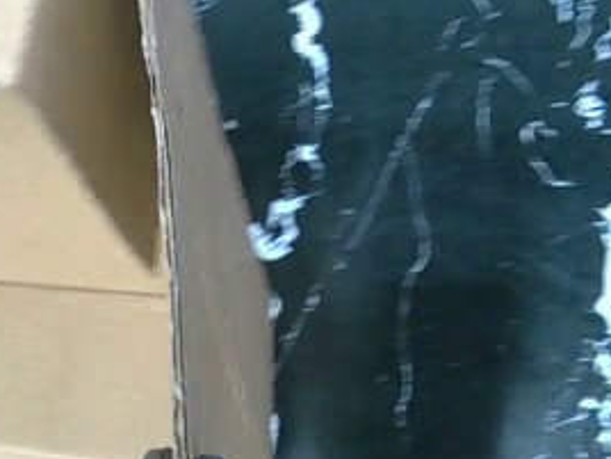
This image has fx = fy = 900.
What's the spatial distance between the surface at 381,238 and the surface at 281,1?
8.7cm
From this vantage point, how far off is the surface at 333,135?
30.4cm
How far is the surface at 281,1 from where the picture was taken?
31.4cm
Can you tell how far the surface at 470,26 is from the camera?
30.4cm
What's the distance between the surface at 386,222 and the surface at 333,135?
3.4cm
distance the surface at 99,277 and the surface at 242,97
7.8cm
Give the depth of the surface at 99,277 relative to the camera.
28.5cm
